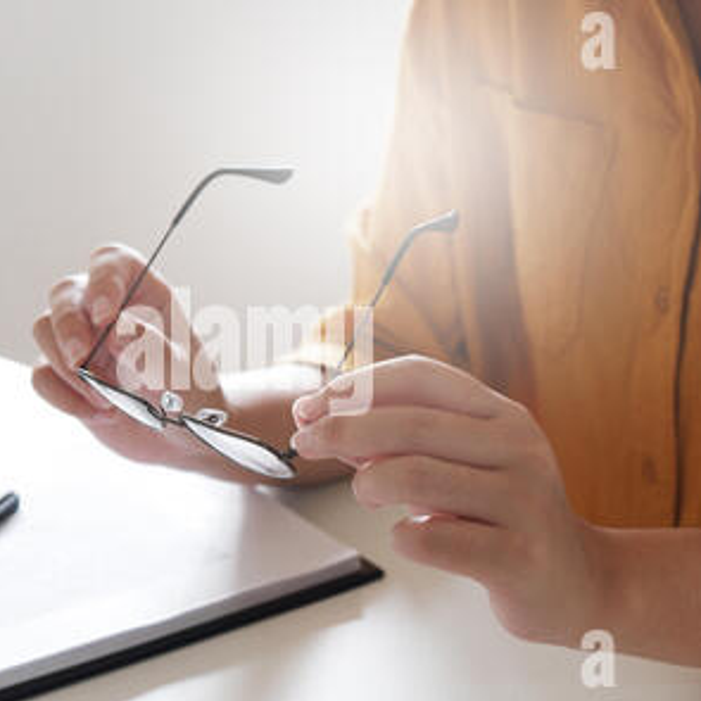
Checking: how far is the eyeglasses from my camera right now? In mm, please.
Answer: 770
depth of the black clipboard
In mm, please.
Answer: 795
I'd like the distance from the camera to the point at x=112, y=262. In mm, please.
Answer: 936
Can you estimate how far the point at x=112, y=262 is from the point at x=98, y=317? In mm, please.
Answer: 41
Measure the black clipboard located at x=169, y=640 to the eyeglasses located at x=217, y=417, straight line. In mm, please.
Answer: 109
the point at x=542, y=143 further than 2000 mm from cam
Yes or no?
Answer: No
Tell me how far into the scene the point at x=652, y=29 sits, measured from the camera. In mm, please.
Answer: 896
